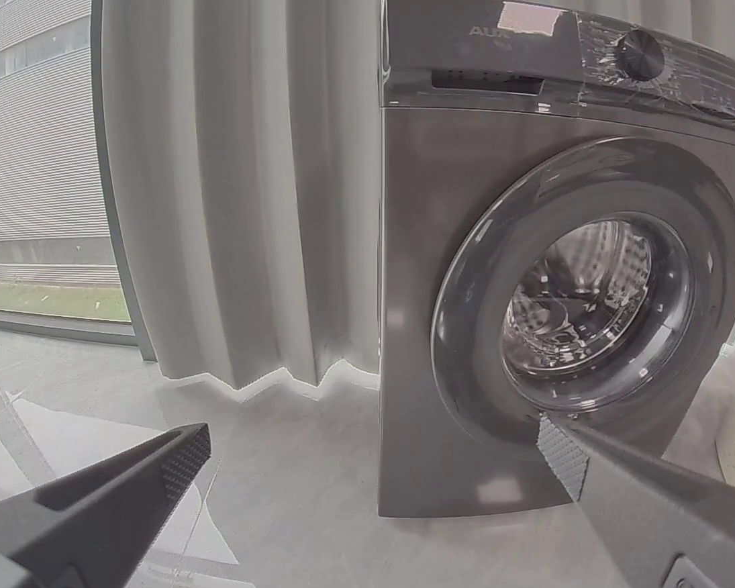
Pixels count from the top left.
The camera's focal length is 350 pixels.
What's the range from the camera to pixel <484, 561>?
About 54.3 centimetres

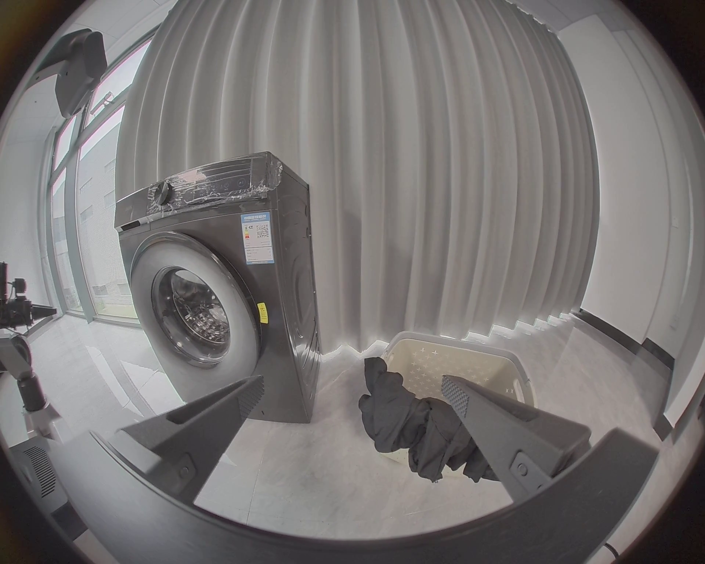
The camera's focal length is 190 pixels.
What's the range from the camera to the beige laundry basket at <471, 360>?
About 49.6 centimetres

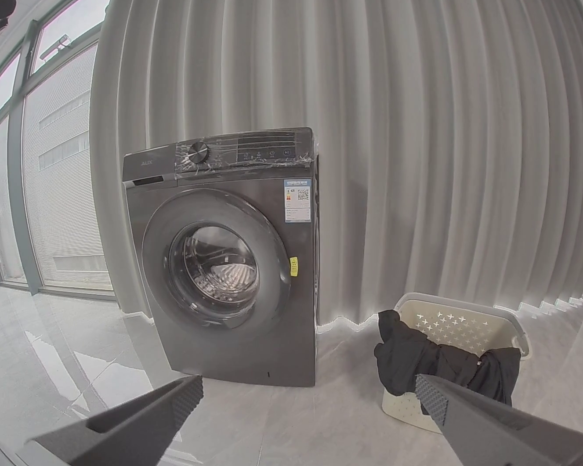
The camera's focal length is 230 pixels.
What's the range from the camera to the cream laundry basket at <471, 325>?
About 56.5 centimetres

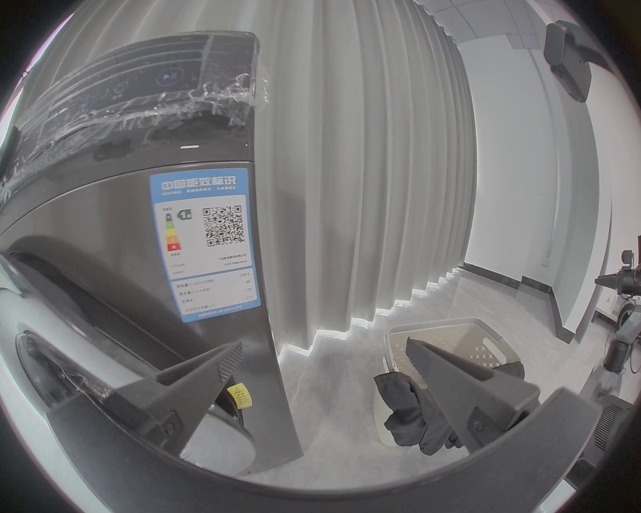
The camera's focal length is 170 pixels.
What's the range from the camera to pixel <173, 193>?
About 8.7 centimetres

